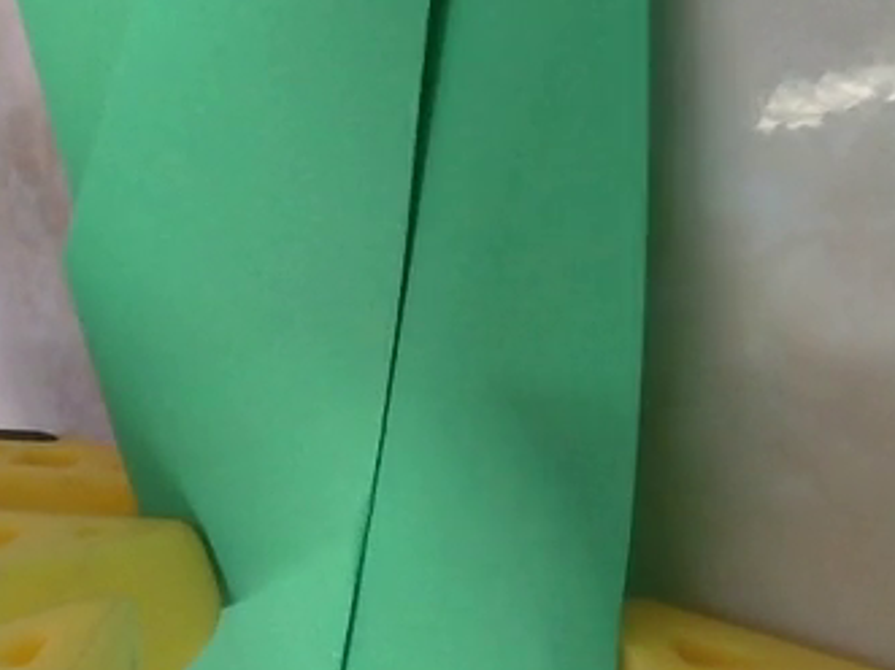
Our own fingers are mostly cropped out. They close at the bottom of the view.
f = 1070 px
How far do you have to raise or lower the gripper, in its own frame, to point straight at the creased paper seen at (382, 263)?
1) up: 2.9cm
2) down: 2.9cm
1
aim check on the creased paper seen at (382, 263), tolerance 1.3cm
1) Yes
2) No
2
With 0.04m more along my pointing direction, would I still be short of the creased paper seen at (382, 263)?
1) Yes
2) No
2
